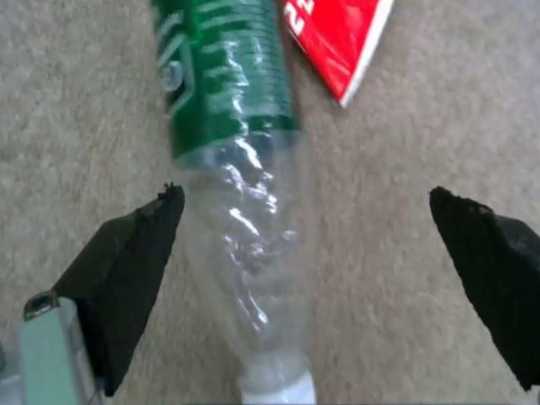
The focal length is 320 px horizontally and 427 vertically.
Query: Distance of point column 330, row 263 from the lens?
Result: Approx. 18.3 cm.
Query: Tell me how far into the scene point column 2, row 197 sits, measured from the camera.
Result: Approx. 15.7 cm.
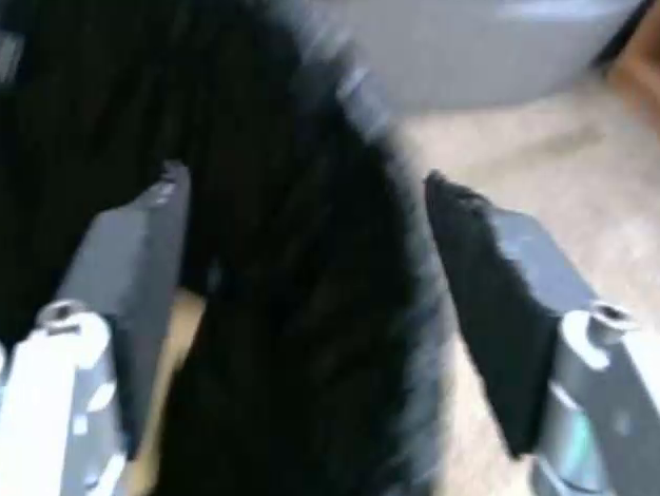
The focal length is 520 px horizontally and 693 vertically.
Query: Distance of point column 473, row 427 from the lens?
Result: Approx. 65.7 cm.
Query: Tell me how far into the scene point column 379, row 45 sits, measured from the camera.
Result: Approx. 84.4 cm.
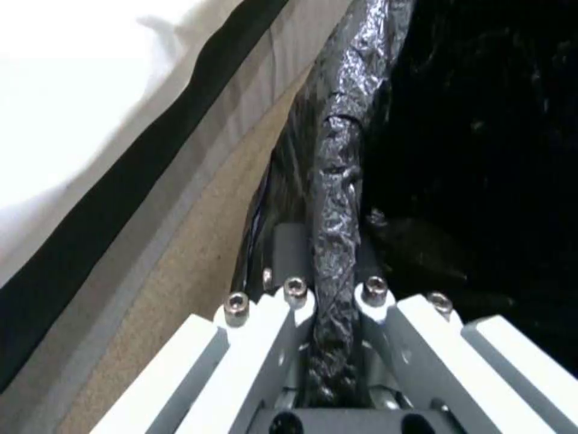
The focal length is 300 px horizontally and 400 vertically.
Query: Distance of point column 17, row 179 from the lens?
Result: Approx. 13.8 cm.
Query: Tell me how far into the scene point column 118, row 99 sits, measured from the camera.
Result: Approx. 17.3 cm.
